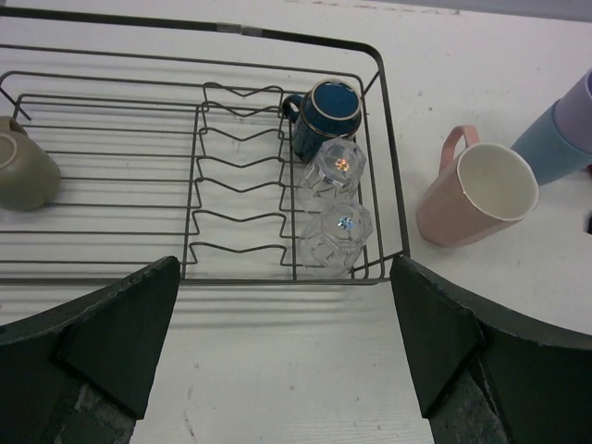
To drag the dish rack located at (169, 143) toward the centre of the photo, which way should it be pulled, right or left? Right
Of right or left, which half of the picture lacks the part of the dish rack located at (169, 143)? Right
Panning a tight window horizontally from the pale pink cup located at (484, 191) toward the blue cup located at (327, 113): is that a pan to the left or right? Left
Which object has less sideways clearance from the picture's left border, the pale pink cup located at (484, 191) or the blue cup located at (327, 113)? The blue cup
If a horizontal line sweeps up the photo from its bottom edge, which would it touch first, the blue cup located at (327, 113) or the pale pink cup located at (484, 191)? The pale pink cup
